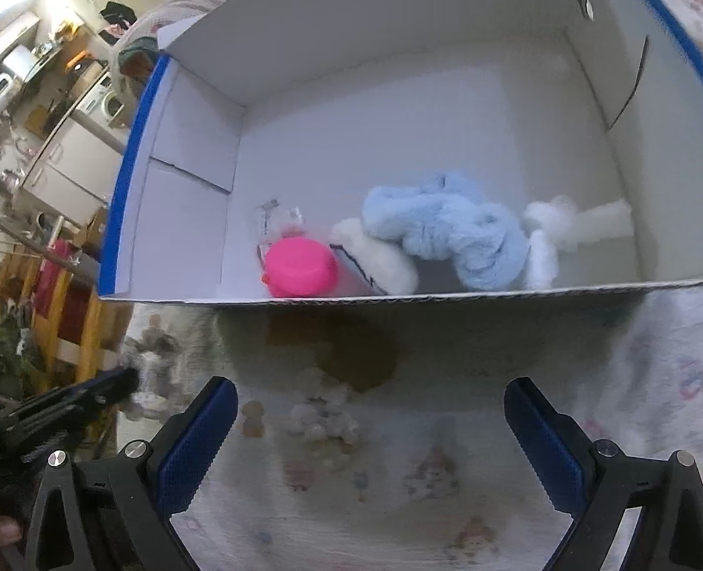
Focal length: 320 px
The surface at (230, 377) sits 9.2 in from the camera.
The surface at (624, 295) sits 5.4 in from the camera.
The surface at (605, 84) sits 5.2 in from the camera.
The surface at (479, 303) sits 6.9 in from the camera.
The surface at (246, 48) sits 8.6 in from the camera.
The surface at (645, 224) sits 4.9 in from the camera.
